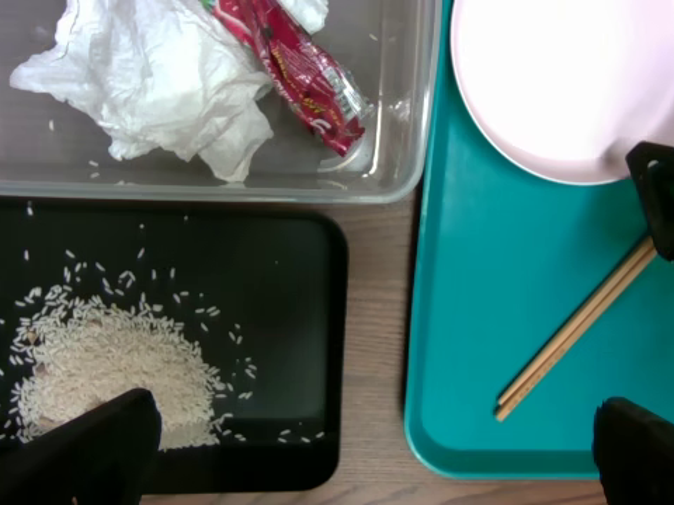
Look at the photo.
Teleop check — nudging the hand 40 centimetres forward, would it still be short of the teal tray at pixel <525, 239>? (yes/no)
no
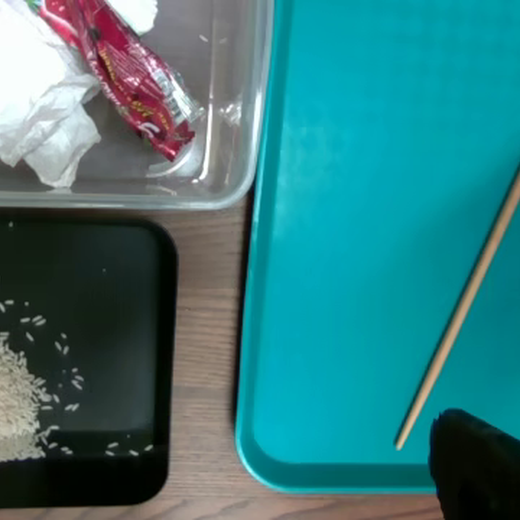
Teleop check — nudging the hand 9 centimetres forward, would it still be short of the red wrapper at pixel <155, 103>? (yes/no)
yes
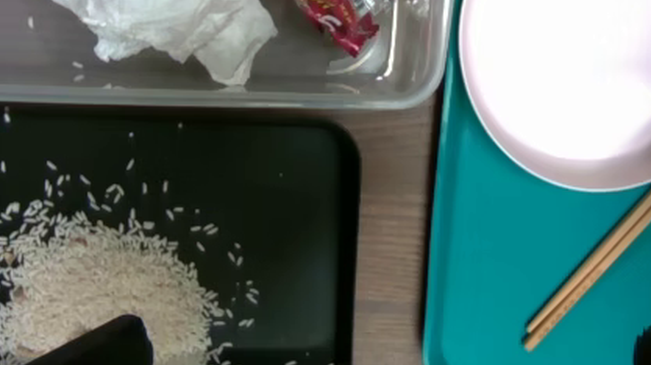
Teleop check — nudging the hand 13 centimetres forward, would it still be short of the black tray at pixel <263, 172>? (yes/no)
yes
